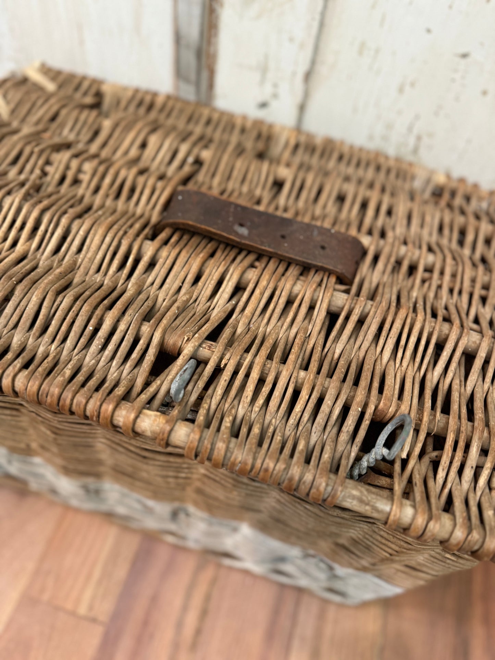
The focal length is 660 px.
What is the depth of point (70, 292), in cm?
46.3
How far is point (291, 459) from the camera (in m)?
0.415
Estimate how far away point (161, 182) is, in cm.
54.3
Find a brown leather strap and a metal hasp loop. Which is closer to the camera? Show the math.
Brown leather strap: at (265, 232), depth ≈ 50.5 cm
Metal hasp loop: at (382, 449), depth ≈ 42.0 cm
Comparison: 42.0 < 50.5
Closer to the camera: metal hasp loop
